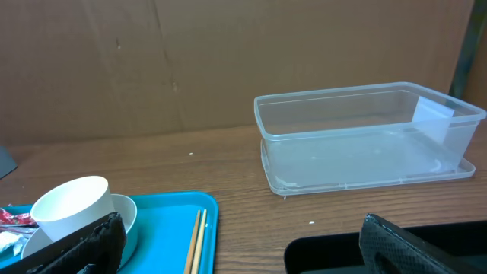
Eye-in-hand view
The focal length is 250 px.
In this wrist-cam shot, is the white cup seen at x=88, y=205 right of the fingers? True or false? False
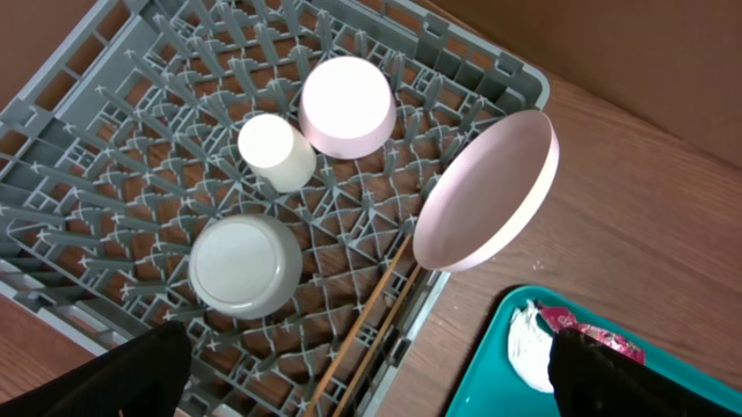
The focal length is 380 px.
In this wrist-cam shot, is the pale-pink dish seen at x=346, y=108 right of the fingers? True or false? False
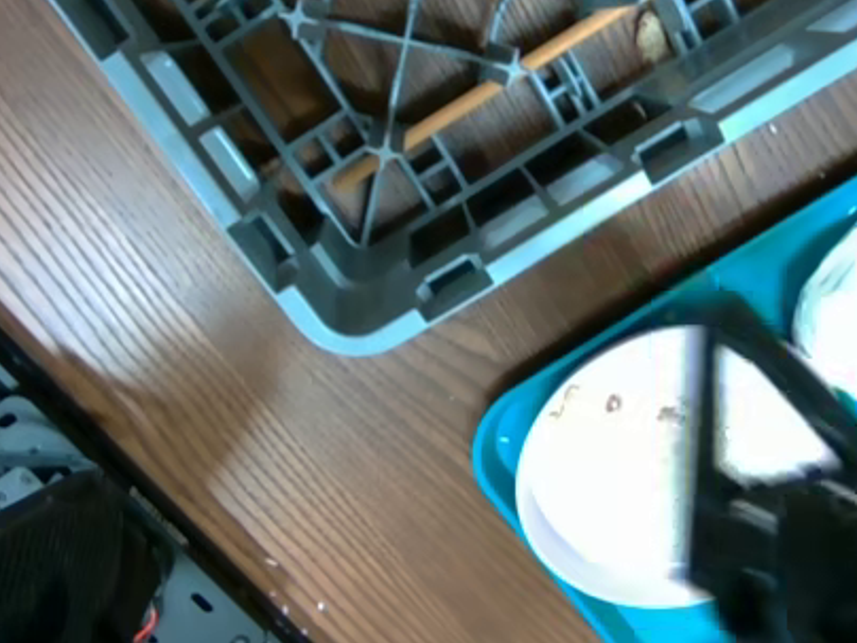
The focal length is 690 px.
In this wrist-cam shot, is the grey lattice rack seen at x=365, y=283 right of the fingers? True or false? False
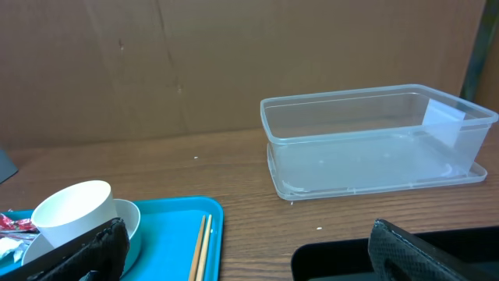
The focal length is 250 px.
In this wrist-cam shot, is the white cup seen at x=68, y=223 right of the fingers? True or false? False
